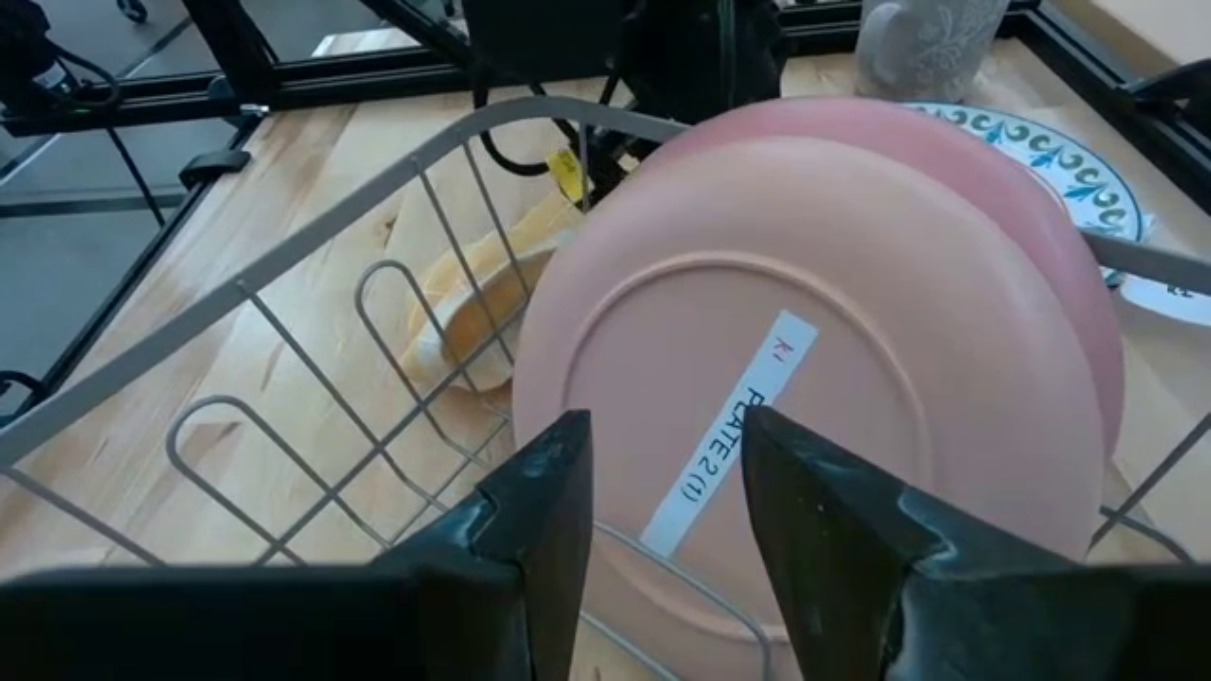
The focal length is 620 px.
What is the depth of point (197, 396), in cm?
36.6
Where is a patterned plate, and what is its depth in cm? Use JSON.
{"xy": [1073, 173], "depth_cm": 36.8}
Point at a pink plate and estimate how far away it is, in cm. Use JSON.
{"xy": [901, 133], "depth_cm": 18.5}
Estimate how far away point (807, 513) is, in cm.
7.8
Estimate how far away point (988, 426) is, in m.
0.15
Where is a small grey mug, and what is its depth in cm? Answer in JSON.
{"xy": [922, 36], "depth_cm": 43.4}
